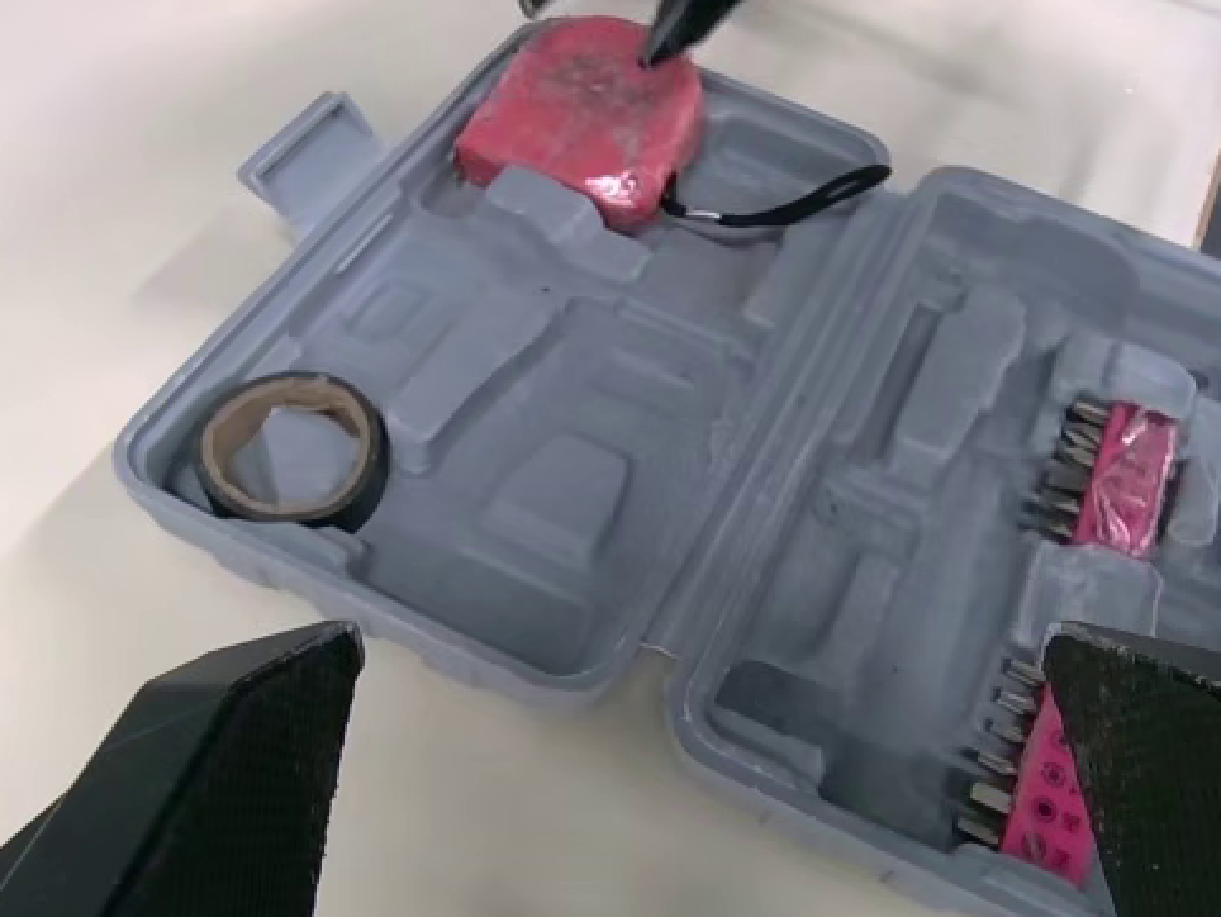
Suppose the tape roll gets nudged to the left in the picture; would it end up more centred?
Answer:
no
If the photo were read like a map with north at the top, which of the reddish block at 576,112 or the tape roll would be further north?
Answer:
the reddish block
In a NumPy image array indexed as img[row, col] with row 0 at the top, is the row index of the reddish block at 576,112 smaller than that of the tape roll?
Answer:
yes
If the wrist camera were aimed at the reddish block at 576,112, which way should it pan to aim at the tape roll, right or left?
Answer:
left
